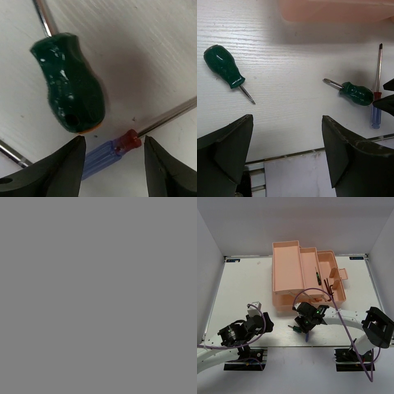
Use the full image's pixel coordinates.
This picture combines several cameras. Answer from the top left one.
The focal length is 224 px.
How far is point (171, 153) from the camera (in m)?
0.176
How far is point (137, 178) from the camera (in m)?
0.193
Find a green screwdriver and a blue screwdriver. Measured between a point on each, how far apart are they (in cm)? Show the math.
Green screwdriver: at (69, 85), depth: about 12.9 cm
Blue screwdriver: at (103, 155), depth: about 17.2 cm
Gap in the image plane: about 5.0 cm
Depth gap = 17.2 - 12.9 = 4.3 cm
Straight-line distance = sqrt(gap in the image plane^2 + depth gap^2) = sqrt(5.0^2 + 4.3^2) = 6.6 cm
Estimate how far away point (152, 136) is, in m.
0.170
